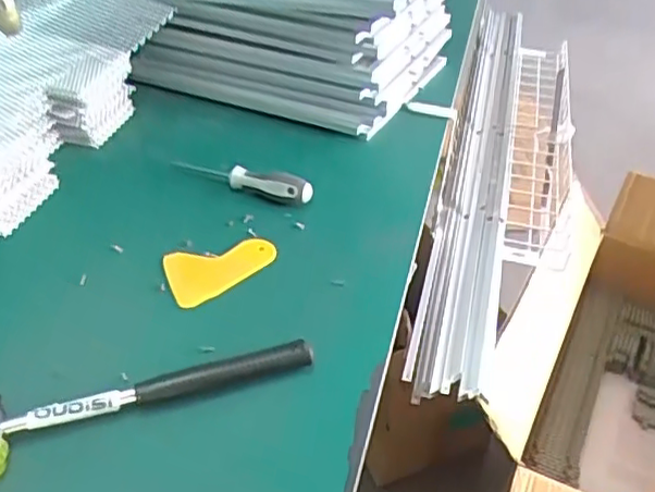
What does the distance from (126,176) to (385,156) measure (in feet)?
0.992

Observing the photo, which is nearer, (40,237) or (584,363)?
(40,237)

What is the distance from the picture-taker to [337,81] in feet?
2.516

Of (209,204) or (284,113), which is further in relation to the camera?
(284,113)

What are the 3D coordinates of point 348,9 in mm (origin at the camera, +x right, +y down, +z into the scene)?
(22, -242, 692)

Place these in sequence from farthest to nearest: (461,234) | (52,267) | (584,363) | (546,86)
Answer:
(546,86), (584,363), (461,234), (52,267)

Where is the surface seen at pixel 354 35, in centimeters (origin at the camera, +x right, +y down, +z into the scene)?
(2.9, -23.2, 74.6)

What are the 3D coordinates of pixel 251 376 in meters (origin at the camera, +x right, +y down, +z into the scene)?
(-0.057, 0.098, 0.510)

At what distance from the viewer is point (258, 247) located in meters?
0.631

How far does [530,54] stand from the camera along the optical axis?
1.520 meters

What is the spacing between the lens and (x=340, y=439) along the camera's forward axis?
2.175 feet

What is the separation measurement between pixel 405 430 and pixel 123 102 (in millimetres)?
751

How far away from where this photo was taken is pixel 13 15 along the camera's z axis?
0.707m

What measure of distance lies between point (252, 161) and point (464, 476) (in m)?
0.867

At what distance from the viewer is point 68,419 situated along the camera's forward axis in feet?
1.532

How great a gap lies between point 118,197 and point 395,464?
0.818 metres

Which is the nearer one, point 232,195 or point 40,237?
point 40,237

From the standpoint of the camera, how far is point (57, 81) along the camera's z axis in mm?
734

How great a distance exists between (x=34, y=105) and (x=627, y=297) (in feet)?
3.457

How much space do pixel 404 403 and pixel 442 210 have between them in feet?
1.190

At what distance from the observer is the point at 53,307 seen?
1.899 feet

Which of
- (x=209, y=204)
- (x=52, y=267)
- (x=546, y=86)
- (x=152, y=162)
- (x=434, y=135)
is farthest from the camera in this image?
(x=546, y=86)

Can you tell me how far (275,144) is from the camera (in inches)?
31.49
